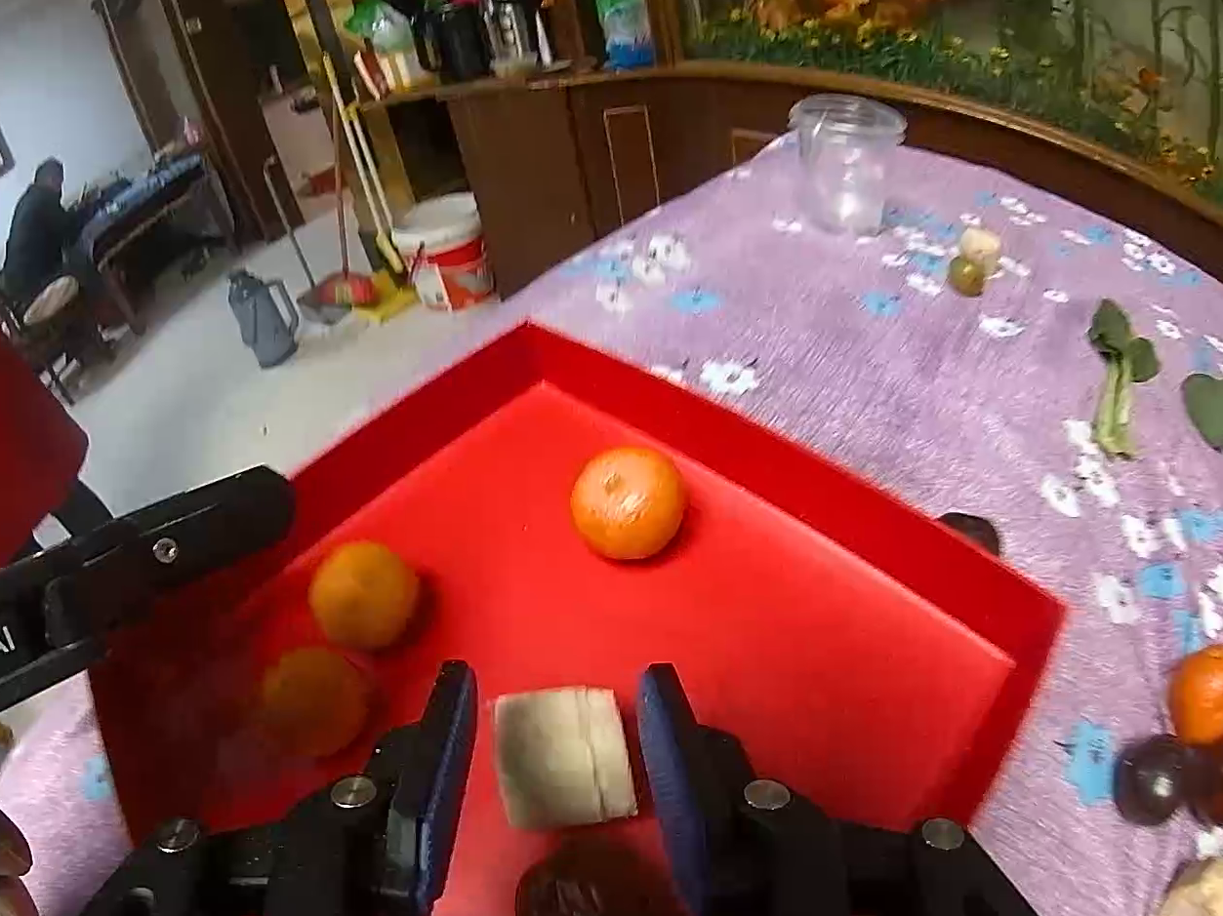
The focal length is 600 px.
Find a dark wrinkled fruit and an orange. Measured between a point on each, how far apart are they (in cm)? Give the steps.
Dark wrinkled fruit: at (596, 908), depth ~ 10.8 cm
Orange: at (629, 495), depth ~ 18.2 cm
Gap across the image ~ 9.1 cm
Depth gap = 18.2 - 10.8 = 7.4 cm
Straight-line distance = sqrt(gap across the image**2 + depth gap**2) = sqrt(9.1**2 + 7.4**2) = 11.7 cm
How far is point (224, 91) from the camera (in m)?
2.363
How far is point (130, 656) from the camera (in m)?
0.192
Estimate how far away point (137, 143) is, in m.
3.004
